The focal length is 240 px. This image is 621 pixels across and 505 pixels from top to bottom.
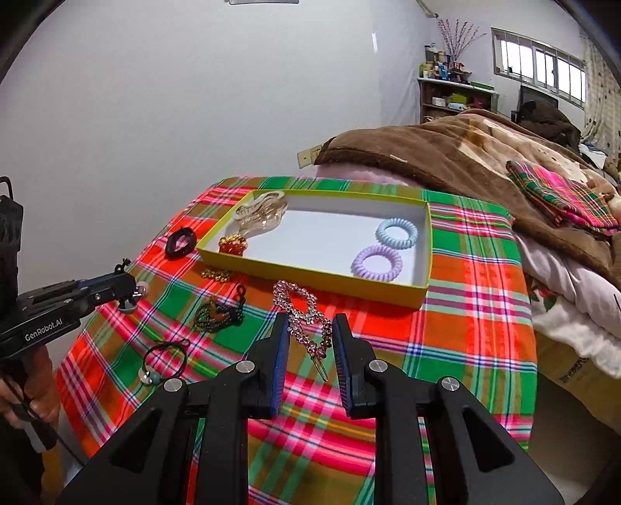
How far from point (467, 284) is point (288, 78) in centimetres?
116.2

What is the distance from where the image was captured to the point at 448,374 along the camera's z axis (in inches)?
6.25

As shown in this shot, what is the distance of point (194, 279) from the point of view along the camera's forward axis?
29.4 centimetres

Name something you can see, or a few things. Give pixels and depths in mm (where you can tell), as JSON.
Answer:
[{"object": "yellow box", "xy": [423, 272]}, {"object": "rhinestone clip", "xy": [307, 323], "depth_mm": 138}]

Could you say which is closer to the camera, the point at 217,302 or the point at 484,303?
the point at 484,303

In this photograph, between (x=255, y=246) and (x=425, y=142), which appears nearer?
(x=255, y=246)

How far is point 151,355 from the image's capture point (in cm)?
21.3

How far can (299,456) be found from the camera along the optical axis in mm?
134

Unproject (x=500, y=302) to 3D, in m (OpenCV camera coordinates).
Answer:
(0.203, 0.044, 0.190)

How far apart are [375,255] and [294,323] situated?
172 mm

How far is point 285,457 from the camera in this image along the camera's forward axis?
0.440 ft

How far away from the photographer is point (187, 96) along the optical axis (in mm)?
666

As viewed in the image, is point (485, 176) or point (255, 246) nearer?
point (255, 246)

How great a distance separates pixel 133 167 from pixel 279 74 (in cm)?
76.1

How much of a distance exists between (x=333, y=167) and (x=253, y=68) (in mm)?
733

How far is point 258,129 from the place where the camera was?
3.135 ft

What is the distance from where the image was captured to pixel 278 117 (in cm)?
98.9

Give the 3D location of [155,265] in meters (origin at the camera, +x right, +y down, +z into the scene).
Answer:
(-0.246, 0.008, 0.326)
